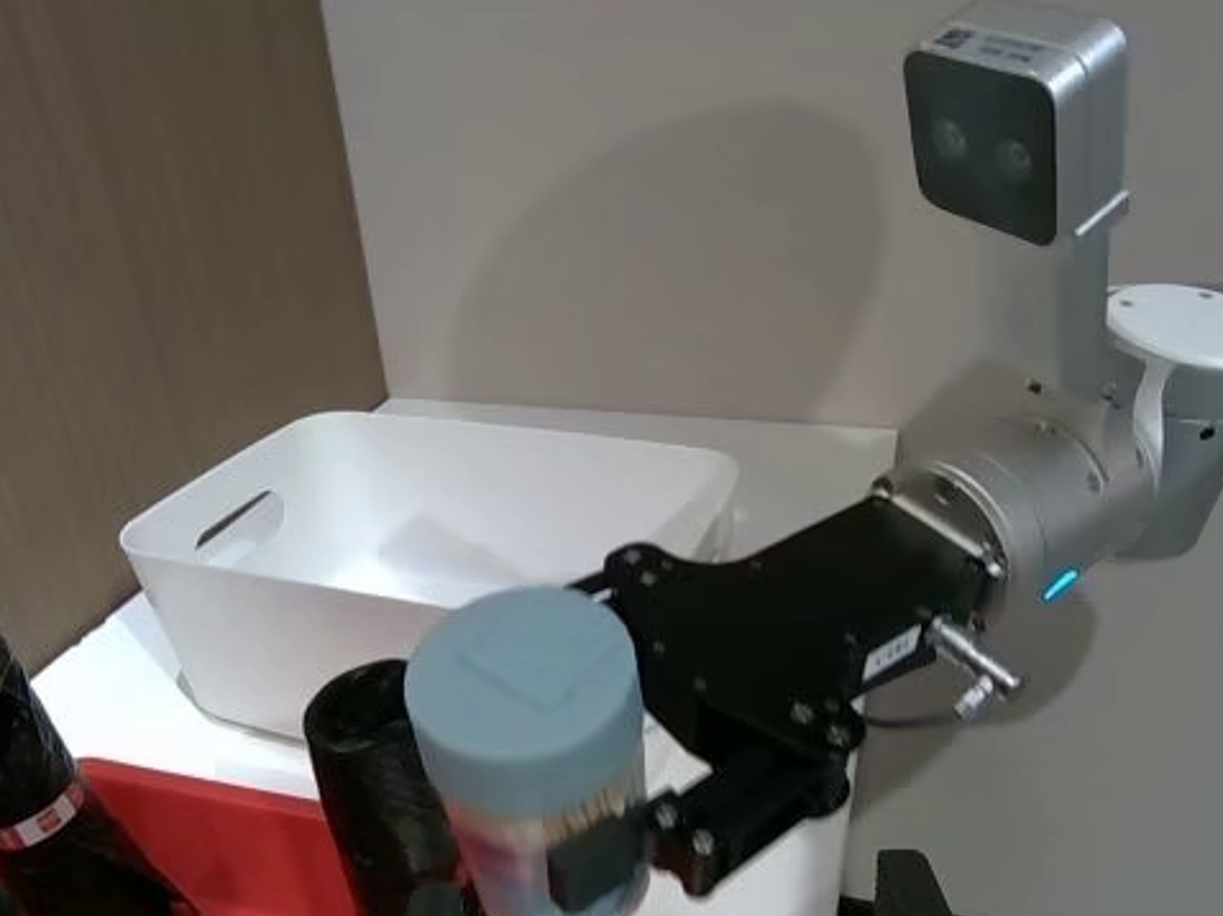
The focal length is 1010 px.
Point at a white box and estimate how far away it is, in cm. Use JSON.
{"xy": [438, 533], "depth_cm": 68.1}
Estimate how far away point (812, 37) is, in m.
0.74
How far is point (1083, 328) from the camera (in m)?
0.26
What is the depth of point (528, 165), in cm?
84.1
